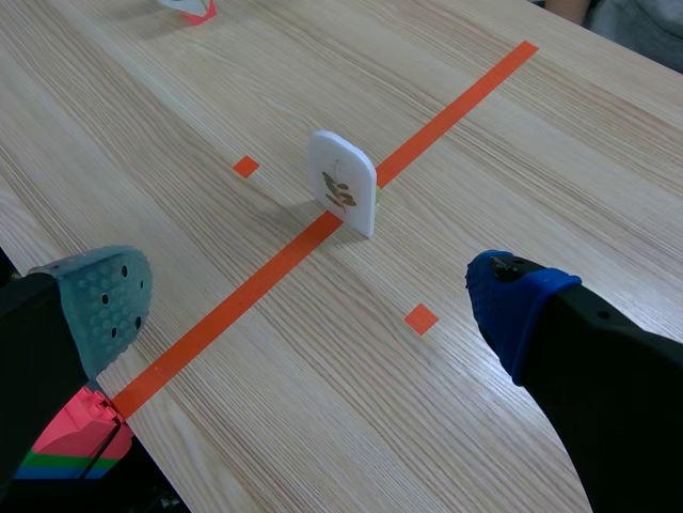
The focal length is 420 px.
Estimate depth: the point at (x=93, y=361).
roughly 0.09m
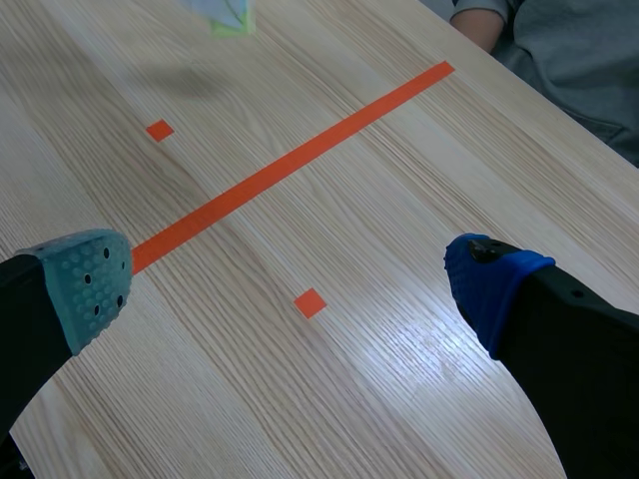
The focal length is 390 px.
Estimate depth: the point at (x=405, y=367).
roughly 0.31m
